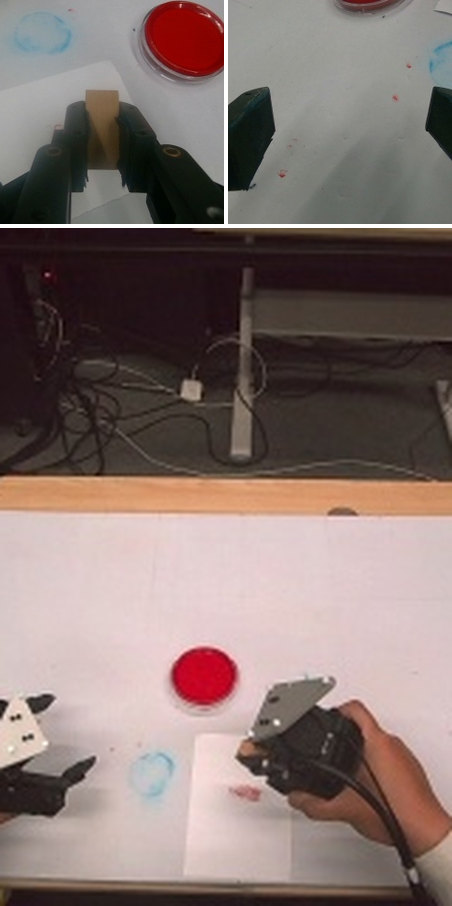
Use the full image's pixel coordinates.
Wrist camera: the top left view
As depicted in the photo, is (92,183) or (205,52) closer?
(92,183)

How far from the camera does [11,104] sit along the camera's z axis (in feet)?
0.490

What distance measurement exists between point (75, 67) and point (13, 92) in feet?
0.178

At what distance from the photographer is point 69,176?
0.197 feet

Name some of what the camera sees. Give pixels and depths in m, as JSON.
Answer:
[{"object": "wooden block", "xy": [101, 128], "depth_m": 0.095}]

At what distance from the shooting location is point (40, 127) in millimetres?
149

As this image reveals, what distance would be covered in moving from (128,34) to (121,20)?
16mm

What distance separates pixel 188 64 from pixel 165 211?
0.140 meters

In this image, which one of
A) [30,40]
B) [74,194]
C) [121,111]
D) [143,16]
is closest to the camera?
[121,111]

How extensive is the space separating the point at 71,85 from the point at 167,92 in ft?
0.263

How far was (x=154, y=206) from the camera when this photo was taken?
7.3 cm

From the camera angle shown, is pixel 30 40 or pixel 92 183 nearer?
pixel 92 183

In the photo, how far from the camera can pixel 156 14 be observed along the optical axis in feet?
0.624

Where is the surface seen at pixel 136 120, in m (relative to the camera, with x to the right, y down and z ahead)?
(0.009, 0.004, 0.088)

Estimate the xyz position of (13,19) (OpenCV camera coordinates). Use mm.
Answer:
(-86, -82, 174)

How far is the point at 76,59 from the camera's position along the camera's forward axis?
174 millimetres

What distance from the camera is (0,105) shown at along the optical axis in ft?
0.483

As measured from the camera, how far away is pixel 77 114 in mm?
90
